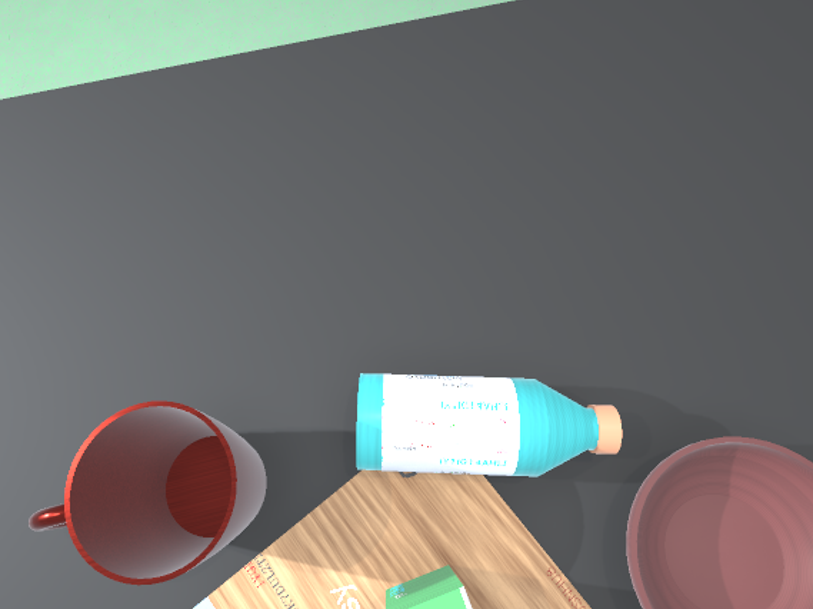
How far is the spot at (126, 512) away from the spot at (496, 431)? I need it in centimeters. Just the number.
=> 22
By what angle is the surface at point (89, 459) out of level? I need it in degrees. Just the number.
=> 88
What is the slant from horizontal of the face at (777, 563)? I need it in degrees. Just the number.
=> 2
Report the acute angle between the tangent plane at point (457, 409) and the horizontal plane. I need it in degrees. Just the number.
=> 11
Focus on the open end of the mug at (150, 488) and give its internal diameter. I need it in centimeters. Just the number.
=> 8
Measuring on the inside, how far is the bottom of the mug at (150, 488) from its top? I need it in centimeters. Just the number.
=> 11
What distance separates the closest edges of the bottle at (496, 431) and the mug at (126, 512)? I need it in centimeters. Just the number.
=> 6
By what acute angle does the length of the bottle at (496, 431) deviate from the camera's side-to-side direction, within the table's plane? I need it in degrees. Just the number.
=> 1
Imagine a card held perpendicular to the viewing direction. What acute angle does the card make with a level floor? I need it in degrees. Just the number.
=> 17
